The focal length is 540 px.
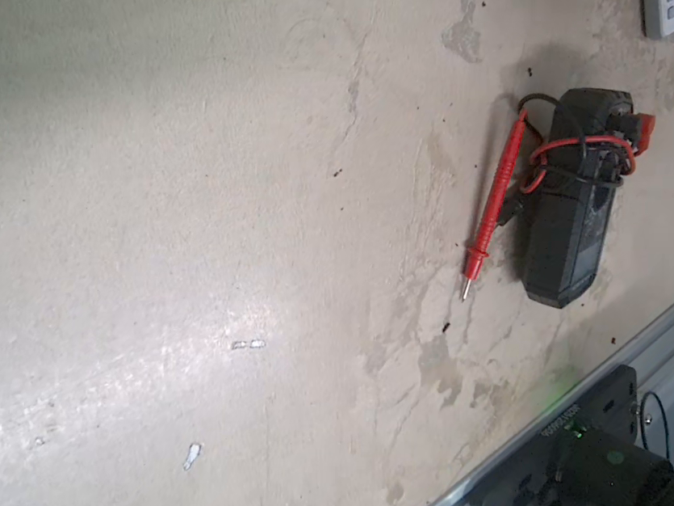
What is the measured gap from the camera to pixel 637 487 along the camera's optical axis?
1.201ft

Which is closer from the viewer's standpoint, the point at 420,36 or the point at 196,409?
the point at 196,409

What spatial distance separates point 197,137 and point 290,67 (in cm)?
5.1

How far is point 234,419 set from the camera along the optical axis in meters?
0.241

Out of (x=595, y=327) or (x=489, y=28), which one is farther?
(x=595, y=327)

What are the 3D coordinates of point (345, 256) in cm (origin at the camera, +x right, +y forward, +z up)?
(0.3, 26.4, -0.1)

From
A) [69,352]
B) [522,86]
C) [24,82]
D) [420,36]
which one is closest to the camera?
[24,82]

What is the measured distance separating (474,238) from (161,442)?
198 mm

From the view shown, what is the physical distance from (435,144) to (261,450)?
0.553 ft

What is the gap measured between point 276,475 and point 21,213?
158 mm

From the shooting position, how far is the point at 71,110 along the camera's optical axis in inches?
7.12

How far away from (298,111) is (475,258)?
0.140 m

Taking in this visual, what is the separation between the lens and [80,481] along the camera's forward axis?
0.670 ft

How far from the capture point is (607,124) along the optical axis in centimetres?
29.6

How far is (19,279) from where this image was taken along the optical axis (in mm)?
180

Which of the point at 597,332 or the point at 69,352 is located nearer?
the point at 69,352

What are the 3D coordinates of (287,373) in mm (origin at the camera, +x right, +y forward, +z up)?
(-24, 254, -52)

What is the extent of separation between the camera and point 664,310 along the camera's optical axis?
49.5 centimetres

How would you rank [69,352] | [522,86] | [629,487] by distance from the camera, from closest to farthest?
[69,352], [522,86], [629,487]

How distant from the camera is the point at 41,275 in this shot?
0.605 feet

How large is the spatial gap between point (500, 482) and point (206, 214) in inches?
10.40

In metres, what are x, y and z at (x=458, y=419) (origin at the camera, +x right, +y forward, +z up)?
(0.073, 0.338, -0.094)

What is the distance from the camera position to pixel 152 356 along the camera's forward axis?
213 mm
